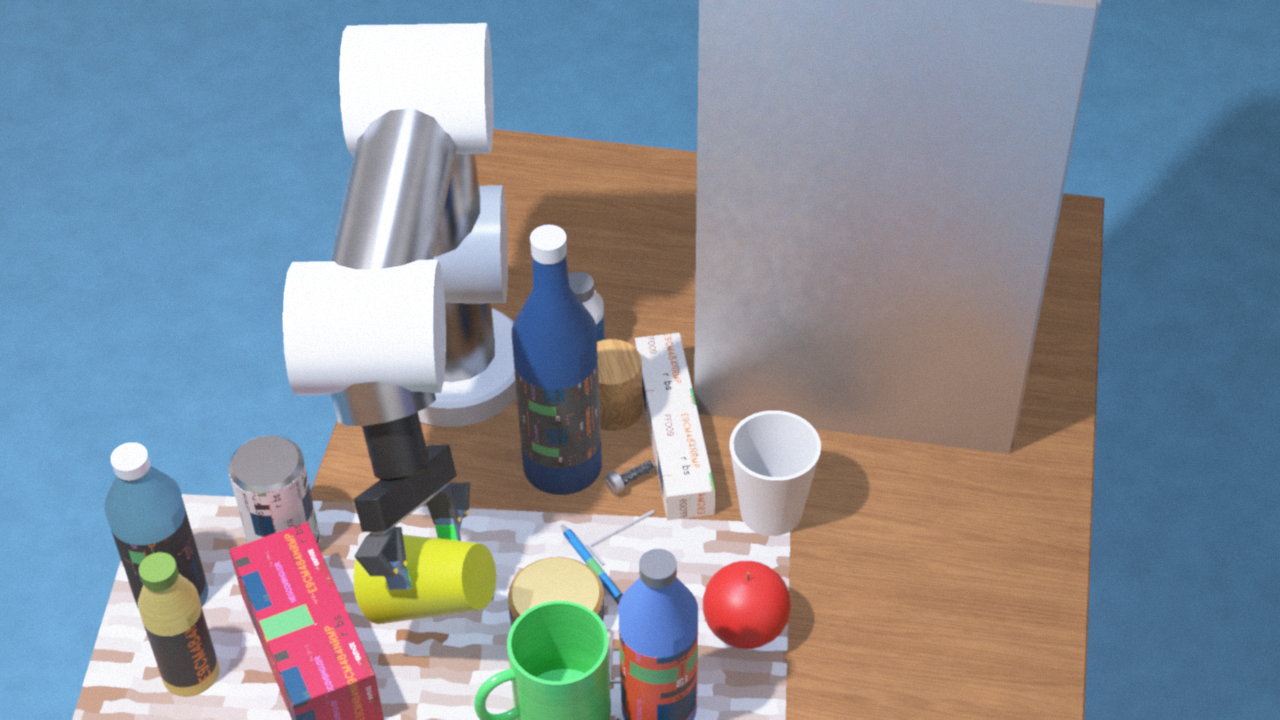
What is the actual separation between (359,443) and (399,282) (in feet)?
1.230

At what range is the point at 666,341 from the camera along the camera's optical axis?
197.0 centimetres

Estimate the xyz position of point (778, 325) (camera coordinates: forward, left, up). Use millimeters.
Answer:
(1844, -128, 32)

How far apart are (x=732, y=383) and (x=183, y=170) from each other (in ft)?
5.466

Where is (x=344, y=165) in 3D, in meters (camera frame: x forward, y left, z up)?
(3.314, 0.489, 0.322)

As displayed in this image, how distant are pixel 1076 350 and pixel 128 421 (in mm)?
1516

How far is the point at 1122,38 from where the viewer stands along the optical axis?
138.39 inches

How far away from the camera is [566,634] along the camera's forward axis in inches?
67.42

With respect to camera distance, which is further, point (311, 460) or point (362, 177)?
point (311, 460)

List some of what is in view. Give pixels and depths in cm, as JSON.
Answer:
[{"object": "cup", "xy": [775, 457], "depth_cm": 186.1}, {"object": "bottle", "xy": [658, 643], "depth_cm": 160.2}]

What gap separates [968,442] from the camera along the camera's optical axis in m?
1.915

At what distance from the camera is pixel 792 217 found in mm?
1741

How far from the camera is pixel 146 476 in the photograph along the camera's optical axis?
1.682m

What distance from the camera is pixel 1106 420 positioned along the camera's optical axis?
292.0 cm

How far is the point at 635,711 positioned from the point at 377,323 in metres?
0.398

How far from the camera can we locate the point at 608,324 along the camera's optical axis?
2038 millimetres

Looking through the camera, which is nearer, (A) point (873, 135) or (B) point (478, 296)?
(A) point (873, 135)

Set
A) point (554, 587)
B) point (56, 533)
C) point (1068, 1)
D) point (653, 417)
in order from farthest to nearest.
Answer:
point (56, 533), point (653, 417), point (554, 587), point (1068, 1)
